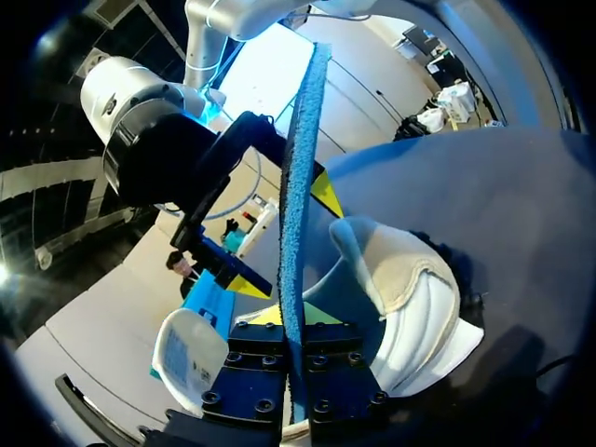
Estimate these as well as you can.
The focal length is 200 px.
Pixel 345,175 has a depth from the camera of 51.8 cm.
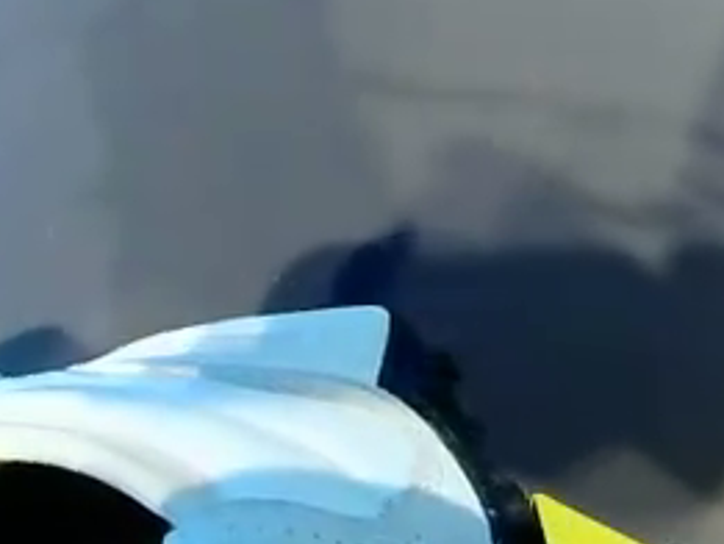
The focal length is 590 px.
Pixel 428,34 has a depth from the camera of 24.6 cm.
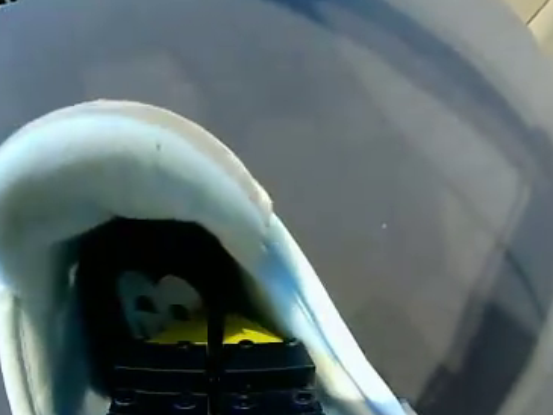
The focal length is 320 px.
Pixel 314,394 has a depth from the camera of 7.6 cm.
